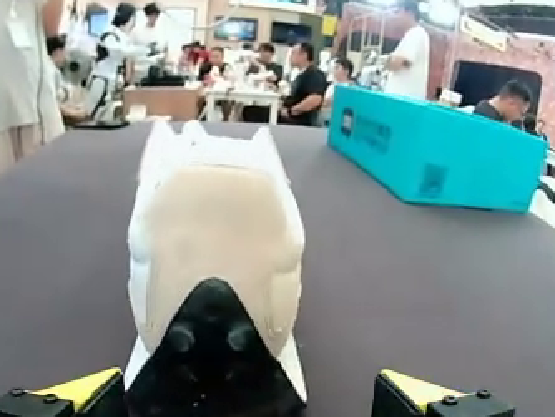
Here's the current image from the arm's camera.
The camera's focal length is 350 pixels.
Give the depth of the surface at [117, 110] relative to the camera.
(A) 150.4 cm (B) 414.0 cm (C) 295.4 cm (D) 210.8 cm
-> C
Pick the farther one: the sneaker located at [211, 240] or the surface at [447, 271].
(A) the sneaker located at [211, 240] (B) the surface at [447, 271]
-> B
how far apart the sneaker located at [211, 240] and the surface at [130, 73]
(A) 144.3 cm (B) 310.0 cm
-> B
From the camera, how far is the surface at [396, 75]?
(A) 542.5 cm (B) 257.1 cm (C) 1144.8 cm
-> B
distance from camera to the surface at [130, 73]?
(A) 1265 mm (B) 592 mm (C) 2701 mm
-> C
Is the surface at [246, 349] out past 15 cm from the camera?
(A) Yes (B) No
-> B
